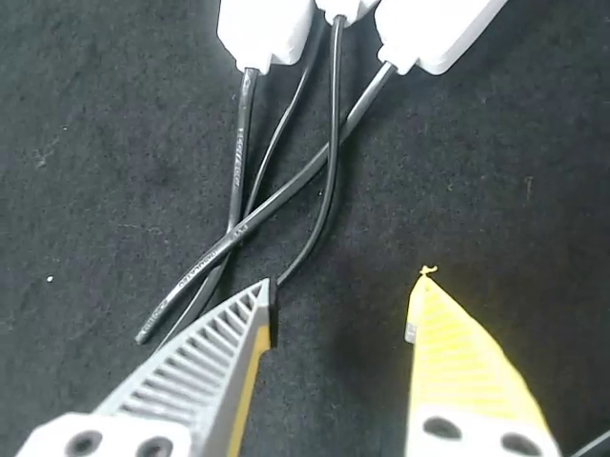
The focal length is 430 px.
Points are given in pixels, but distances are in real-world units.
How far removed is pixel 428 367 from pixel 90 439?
0.067 meters

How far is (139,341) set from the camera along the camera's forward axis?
16.0 cm

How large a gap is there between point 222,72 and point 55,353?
12.7 centimetres

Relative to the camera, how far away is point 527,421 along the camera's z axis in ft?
0.252

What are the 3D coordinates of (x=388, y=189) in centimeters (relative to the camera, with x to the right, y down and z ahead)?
(3.2, -1.1, 14.6)

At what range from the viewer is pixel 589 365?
0.124 m

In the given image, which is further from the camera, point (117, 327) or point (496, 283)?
point (117, 327)

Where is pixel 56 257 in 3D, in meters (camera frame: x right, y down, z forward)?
(-0.096, 0.014, 0.176)

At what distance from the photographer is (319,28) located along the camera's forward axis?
0.159m

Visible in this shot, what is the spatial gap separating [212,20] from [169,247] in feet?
0.304

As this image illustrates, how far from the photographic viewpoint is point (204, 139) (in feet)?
0.550

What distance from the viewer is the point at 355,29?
6.21 inches

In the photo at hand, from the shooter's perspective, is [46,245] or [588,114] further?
[46,245]

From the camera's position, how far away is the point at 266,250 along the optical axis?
15.4 cm

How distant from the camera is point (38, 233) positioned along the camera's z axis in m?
0.180

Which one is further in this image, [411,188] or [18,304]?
[18,304]

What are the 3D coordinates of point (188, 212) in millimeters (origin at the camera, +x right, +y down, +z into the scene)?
(-40, -4, 164)

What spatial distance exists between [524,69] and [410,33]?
40 millimetres

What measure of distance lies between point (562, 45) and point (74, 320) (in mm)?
199

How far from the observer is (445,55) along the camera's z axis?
0.451 feet

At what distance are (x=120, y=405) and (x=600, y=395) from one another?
0.127 m
